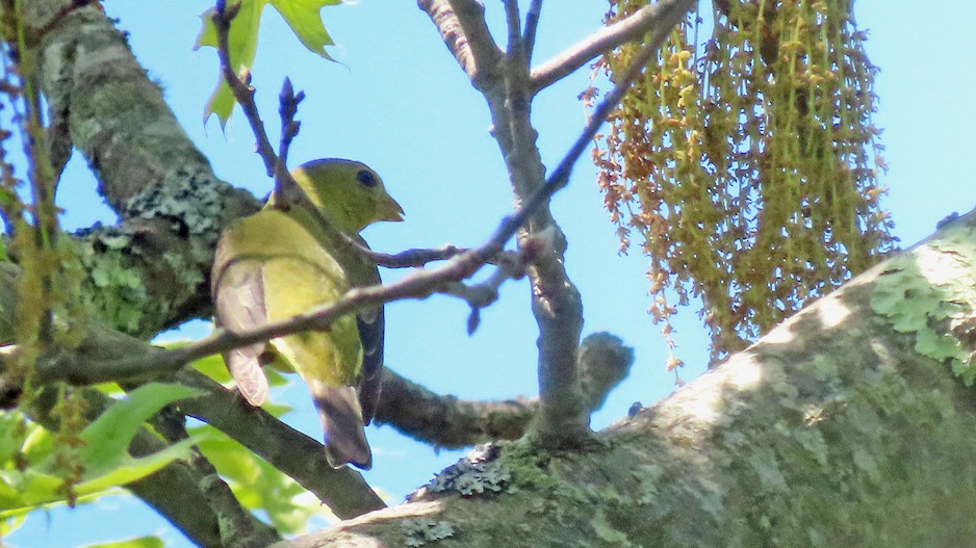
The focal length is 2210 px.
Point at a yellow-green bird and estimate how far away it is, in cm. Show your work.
Pixel: (302, 283)
Edges: (300, 168), (332, 465)
Apparent size = √((332 − 300)² + (465 − 168)²) = 299 px
True size ≈ 14.4 cm
Depth = focal length × true size ÷ apparent size = 2210 × 14.4 ÷ 299 = 106.4 cm
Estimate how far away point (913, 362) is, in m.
0.750
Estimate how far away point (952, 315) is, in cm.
75.4
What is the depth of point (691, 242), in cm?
80.6
